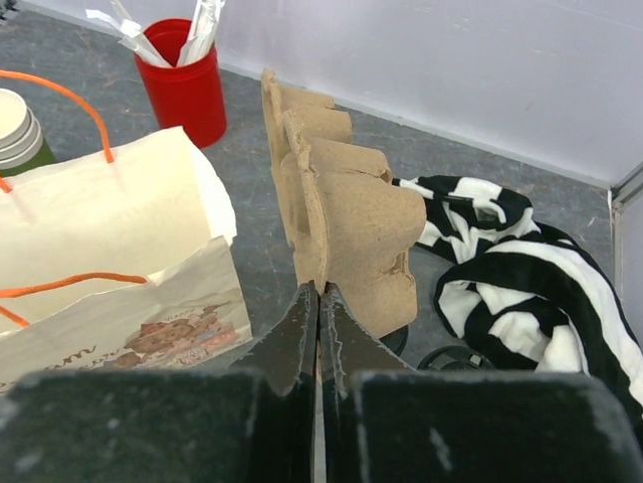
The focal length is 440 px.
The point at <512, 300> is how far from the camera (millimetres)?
538 mm.
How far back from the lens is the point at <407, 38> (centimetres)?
64.5 cm.
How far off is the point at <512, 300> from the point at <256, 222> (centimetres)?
35.8 cm.
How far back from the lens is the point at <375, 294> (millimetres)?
167 mm.
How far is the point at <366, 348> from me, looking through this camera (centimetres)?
8.8 cm.
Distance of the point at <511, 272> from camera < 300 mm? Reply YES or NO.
NO.
